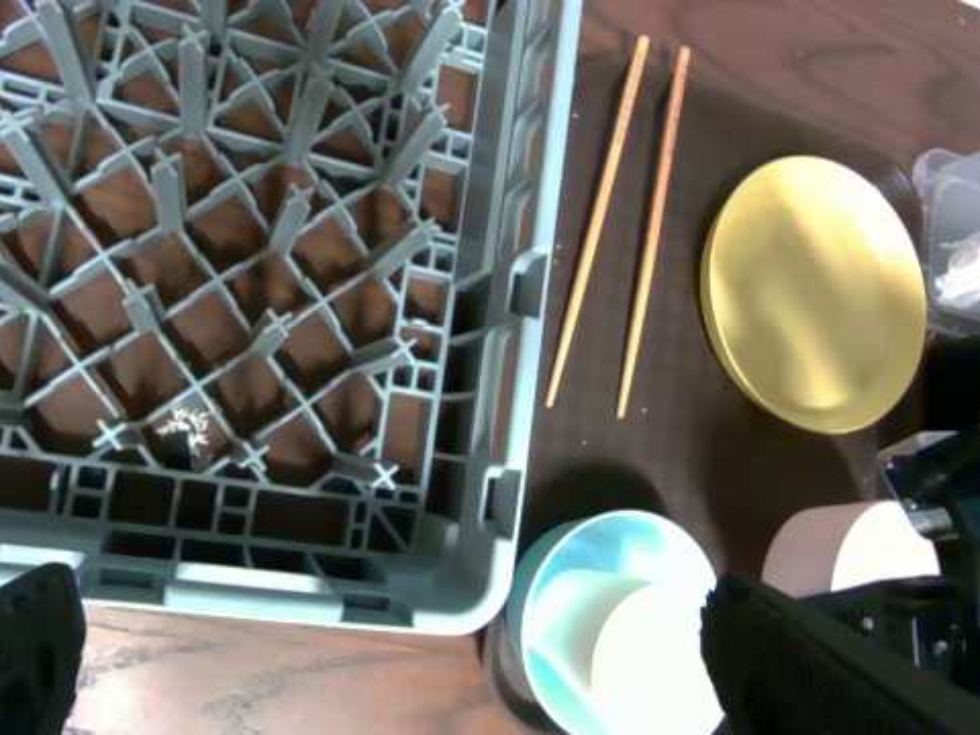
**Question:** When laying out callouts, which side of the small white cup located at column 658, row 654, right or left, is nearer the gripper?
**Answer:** left

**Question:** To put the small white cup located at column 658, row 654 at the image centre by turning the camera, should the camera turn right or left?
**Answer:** right

